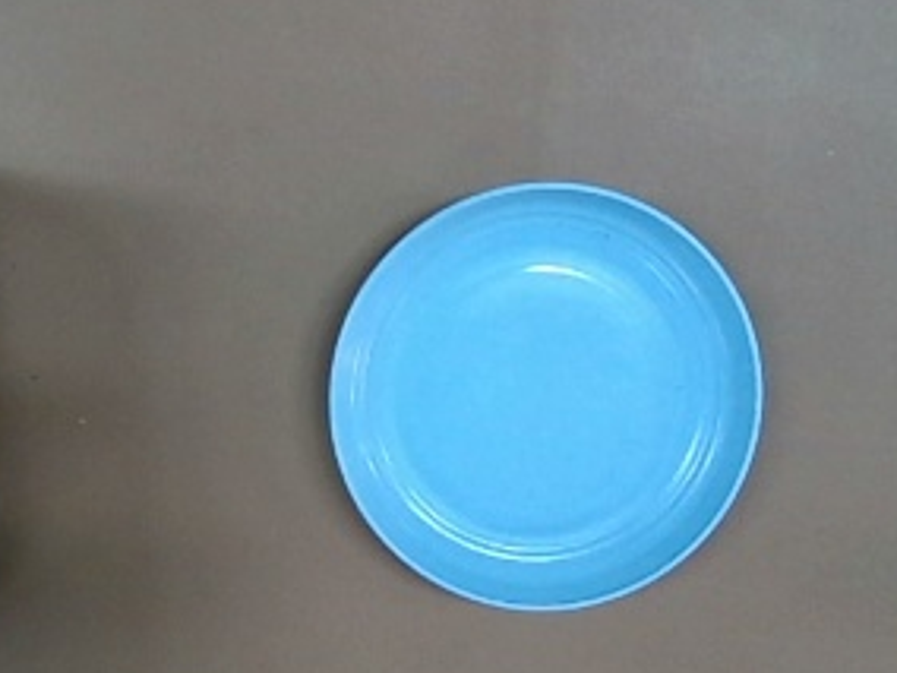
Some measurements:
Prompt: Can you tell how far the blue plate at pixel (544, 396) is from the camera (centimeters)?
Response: approx. 57.4 centimetres

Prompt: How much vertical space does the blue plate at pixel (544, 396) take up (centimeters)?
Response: approx. 1.7 centimetres

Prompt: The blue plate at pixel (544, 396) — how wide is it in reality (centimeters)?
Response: approx. 19.8 centimetres

